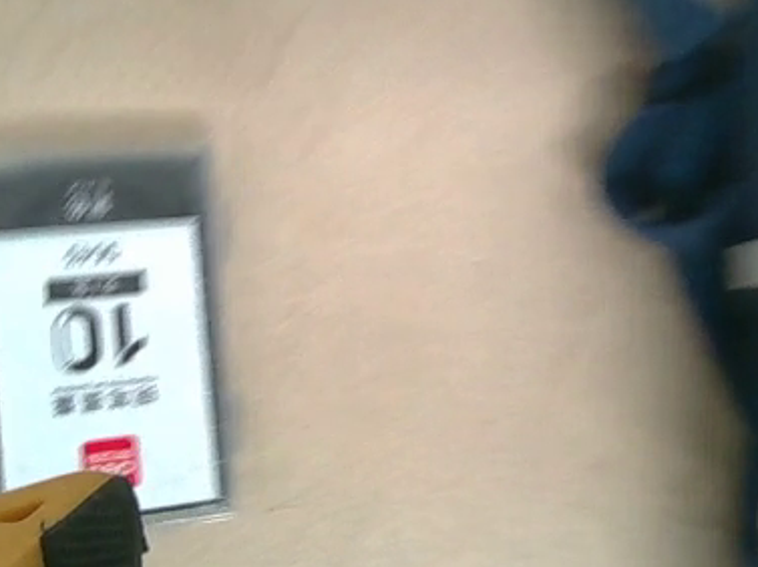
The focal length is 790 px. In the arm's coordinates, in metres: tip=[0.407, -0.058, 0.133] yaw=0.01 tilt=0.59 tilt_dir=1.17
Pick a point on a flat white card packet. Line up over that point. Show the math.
Flat white card packet: at (105, 340)
Spot straight below the gripper: (331, 379)
Offset right in the picture: about -0.053 m
Offset up in the picture: about 0.011 m
Picture right, in the arm's axes = (cos(yaw), sin(yaw)) = (cos(0.01), sin(0.01)) = (1.000, 0.010)
Picture up, in the arm's axes = (-sin(yaw), cos(yaw)) = (-0.010, 1.000)
Move = offset right * picture right + offset up * picture up = -0.053 * (1.000, 0.010) + 0.011 * (-0.010, 1.000) = (-0.053, 0.010) m
Goal = tip + move = (0.407, -0.058) + (-0.053, 0.010) = (0.354, -0.048) m
Length of the move = sqrt((-0.053)^2 + 0.010^2) = 0.054 m
Lined up before the move (within 0.02 m)? 0.054 >= 0.02, so no
